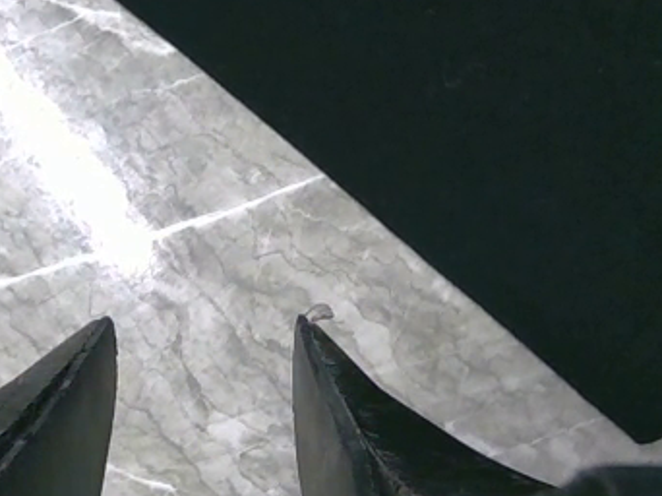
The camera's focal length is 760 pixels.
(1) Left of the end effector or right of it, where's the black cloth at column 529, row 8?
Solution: That's right.
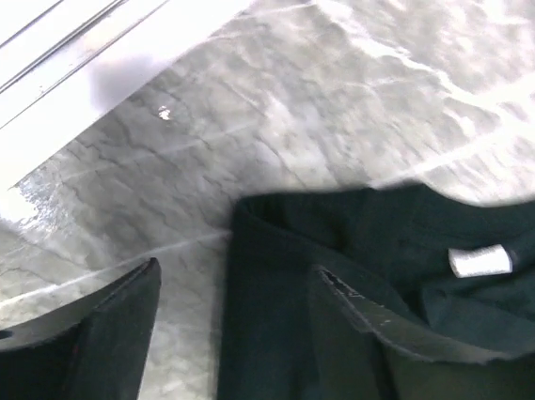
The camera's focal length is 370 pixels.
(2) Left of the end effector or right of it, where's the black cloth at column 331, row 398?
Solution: That's right.
